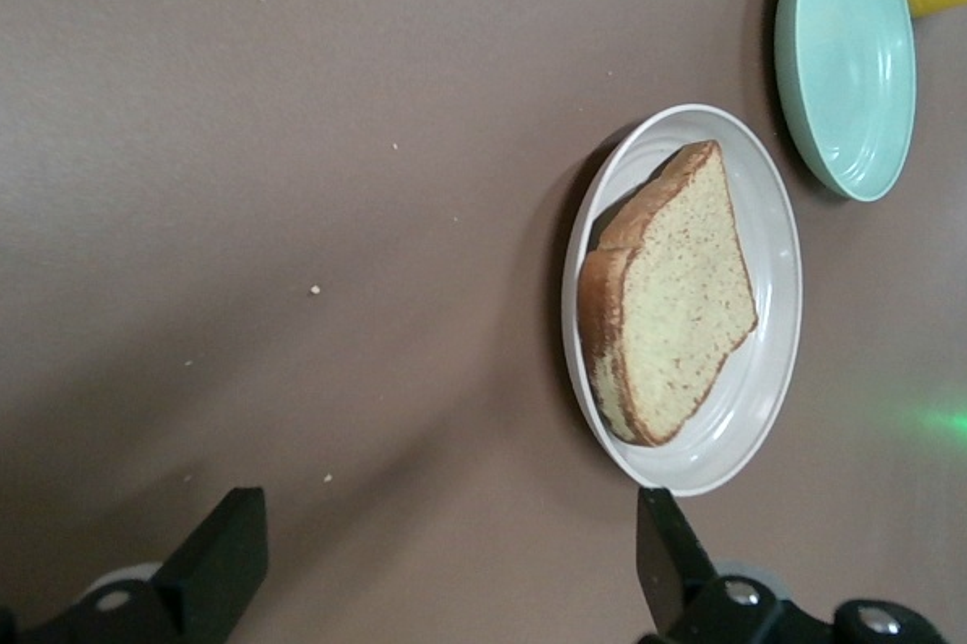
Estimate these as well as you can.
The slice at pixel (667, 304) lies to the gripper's right.
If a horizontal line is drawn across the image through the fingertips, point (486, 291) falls above it.
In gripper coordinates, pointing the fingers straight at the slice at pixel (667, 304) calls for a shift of 89 mm right and 32 mm up.
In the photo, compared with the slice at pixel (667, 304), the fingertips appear lower.
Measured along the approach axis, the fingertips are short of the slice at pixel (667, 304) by 126 mm.
